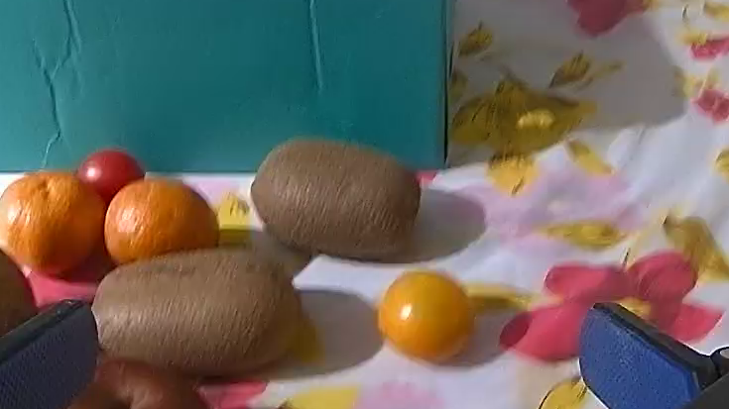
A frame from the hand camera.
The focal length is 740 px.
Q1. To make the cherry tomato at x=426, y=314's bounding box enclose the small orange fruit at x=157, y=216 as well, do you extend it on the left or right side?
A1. Left.

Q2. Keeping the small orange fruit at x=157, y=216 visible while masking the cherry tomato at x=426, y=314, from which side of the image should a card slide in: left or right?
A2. Right.

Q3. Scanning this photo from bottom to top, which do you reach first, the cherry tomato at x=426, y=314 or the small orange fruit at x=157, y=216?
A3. The cherry tomato.

